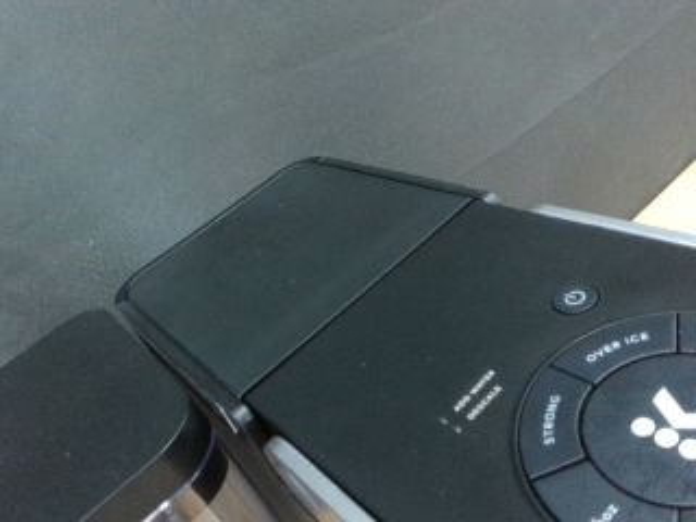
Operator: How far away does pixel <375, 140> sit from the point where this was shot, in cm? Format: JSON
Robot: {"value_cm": 46.6}
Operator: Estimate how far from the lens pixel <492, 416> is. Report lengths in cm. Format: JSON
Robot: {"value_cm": 15.9}
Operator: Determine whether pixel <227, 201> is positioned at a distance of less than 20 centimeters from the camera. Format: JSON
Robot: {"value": false}
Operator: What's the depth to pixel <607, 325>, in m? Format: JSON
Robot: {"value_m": 0.167}
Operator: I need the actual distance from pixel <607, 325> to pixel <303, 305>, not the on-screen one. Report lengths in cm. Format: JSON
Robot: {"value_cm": 10.1}
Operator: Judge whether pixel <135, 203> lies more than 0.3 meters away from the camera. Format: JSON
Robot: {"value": true}
